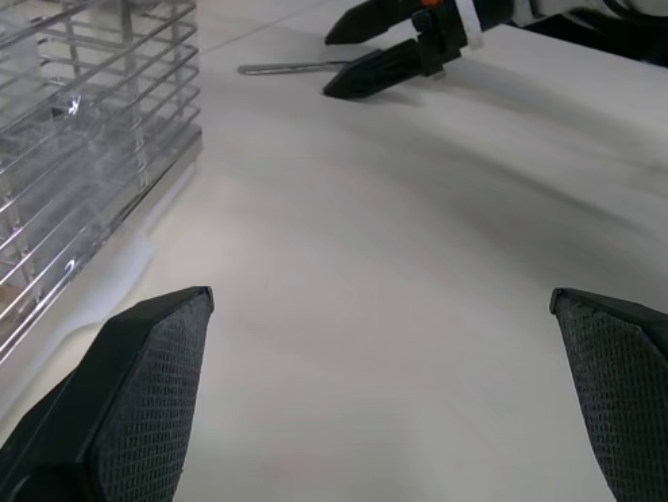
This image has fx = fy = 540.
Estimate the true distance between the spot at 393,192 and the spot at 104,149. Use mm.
about 160 millimetres
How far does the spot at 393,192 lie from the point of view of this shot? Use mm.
about 310 millimetres
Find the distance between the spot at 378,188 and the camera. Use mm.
about 311 millimetres
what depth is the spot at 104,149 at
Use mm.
about 211 millimetres
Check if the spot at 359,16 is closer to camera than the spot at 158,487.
no
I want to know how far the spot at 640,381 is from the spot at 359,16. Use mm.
about 419 millimetres
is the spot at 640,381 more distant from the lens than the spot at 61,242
no
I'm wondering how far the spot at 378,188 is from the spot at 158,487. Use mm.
about 253 millimetres
